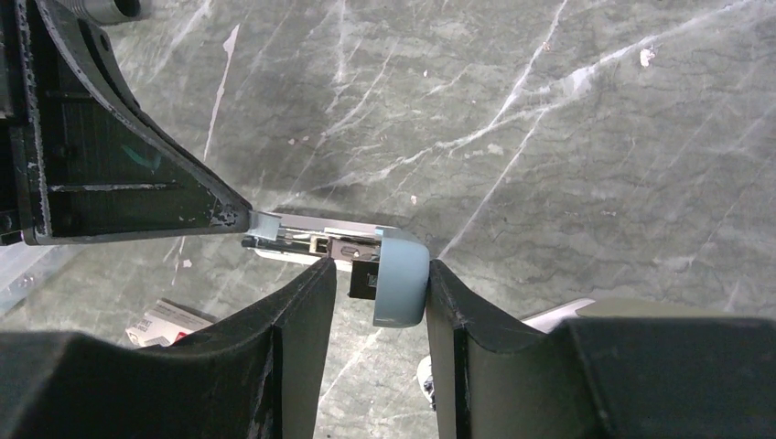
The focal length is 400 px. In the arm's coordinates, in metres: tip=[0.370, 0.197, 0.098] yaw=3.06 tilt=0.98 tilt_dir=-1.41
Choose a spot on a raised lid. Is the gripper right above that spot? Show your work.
Raised lid: pixel (403, 279)
Spot straight below the gripper: (437, 259)
Gap right in the picture: about 0.017 m (as if seen from straight overhead; perspective puts the point's pixel left of the landing spot)
Gap up in the picture: about -0.003 m
Picture right, in the arm's axes = (cos(yaw), sin(yaw)) = (cos(3.06), sin(3.06)) = (-0.997, 0.082)
Picture up, in the arm's axes = (-sin(yaw), cos(yaw)) = (-0.082, -0.997)
Move = gap right * picture right + gap up * picture up = 0.017 * (-0.997, 0.082) + (-0.003) * (-0.082, -0.997) = (-0.017, 0.004) m
Target = tip + move = (0.370, 0.197) + (-0.017, 0.004) = (0.353, 0.201) m
Length of the move = sqrt((-0.017)^2 + 0.004^2) = 0.017 m
Lined up (within 0.02 m)? 0.017 < 0.02, so yes
